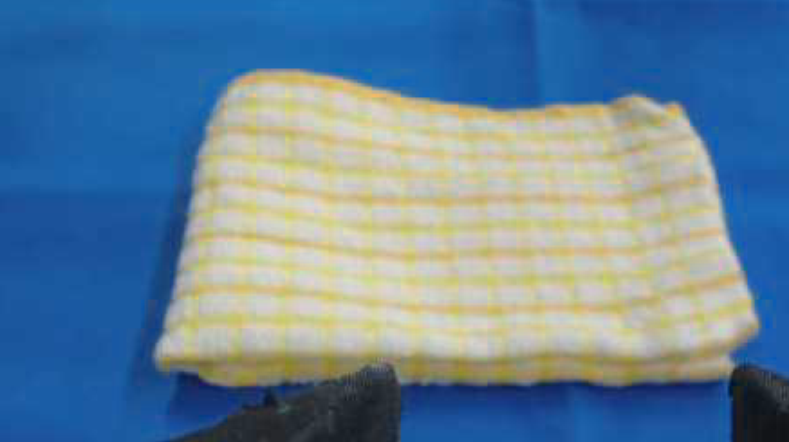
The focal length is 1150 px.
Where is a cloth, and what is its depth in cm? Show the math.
Location: (439, 240)
Opposite edges: (188, 227), (724, 227)
Size in pixels = 724 - 188 = 536 px
Actual size ≈ 18.1 cm
Depth = focal length · actual size / size in pixels = 1150 · 18.1 / 536 = 38.8 cm
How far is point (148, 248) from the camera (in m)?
0.39
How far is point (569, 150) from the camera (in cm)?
43.1
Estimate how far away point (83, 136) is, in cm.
43.5
